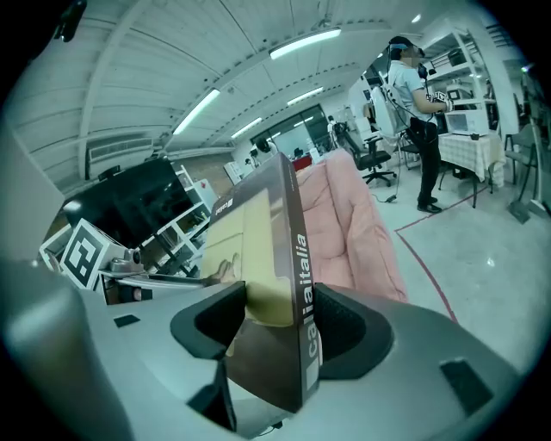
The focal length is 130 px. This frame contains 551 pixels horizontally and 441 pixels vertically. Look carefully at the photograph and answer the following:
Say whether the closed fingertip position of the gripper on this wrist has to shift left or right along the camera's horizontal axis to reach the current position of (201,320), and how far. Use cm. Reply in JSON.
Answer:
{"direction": "left", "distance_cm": 3.0}

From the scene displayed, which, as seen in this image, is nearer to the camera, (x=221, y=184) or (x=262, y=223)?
(x=262, y=223)

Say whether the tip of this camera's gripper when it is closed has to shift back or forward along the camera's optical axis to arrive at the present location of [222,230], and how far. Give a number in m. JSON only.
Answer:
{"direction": "forward", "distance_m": 0.035}

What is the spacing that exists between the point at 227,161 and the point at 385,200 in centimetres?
549.2

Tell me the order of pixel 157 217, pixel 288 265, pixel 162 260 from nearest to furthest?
pixel 288 265, pixel 157 217, pixel 162 260

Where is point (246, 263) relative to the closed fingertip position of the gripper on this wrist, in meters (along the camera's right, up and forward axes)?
(-0.019, 0.015, 0.001)

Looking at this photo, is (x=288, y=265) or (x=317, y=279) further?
(x=317, y=279)

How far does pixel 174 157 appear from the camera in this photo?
2.584m

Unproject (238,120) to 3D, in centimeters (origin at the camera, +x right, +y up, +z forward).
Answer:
(-122.8, 311.7, 341.4)

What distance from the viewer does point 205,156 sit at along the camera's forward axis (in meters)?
3.968

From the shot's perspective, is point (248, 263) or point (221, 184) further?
point (221, 184)

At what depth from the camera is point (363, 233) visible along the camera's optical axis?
401 millimetres

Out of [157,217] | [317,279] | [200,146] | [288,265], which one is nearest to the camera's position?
[288,265]

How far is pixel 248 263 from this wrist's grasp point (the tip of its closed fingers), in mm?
23

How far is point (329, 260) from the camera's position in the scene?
591 mm

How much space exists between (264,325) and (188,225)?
132.76 inches

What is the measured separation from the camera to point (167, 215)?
3.845ft

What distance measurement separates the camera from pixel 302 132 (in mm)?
4288

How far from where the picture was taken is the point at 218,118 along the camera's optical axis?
2.886 metres

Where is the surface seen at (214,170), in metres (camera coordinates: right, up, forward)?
(-2.224, 1.732, 4.228)

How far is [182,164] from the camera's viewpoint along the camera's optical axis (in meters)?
3.045

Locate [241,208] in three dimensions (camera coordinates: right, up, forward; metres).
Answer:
(-0.037, 0.012, 0.131)

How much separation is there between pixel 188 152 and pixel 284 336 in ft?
13.898

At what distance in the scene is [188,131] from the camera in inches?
103.21

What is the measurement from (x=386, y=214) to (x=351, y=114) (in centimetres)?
495.7

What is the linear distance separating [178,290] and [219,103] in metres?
3.731
